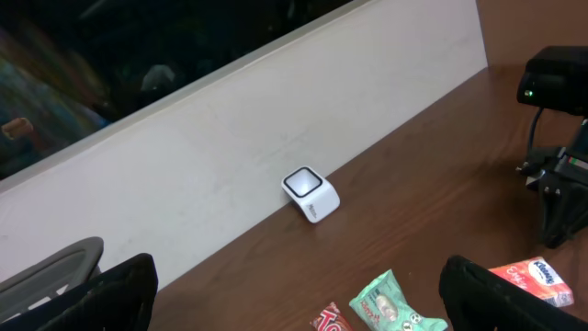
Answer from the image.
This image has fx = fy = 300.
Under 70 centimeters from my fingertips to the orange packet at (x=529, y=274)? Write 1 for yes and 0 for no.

1

